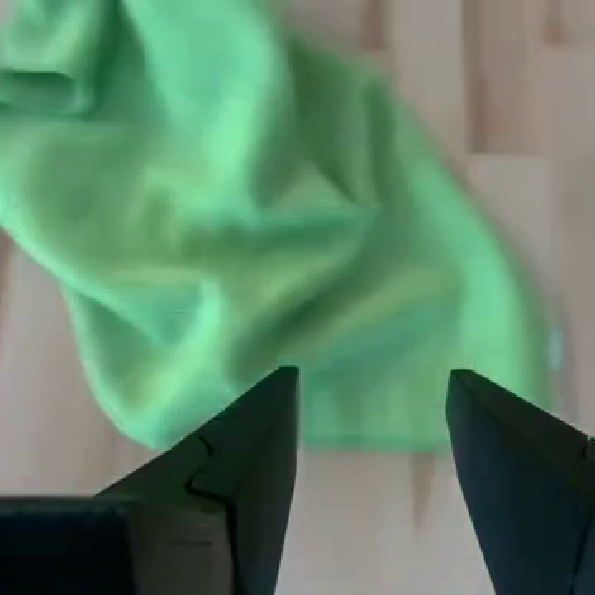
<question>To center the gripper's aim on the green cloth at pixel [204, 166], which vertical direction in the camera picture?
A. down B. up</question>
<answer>B</answer>
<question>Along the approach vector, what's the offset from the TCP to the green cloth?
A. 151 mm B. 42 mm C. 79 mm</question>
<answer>A</answer>
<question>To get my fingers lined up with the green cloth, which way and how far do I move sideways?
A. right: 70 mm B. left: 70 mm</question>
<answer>B</answer>
